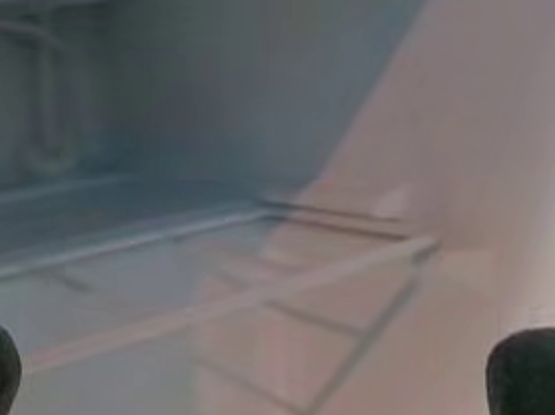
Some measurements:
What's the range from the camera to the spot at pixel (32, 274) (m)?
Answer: Approx. 0.287 metres.
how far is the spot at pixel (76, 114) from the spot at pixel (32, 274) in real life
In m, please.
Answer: Approx. 0.153 metres.
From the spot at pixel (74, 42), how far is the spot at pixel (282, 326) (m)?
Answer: Approx. 0.179 metres.
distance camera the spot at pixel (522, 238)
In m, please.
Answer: Approx. 0.286 metres.
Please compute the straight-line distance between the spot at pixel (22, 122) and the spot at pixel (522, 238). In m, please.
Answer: Approx. 0.248 metres.
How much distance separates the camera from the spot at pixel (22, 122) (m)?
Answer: Approx. 0.404 metres.
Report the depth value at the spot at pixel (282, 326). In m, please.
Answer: Approx. 0.371 metres.
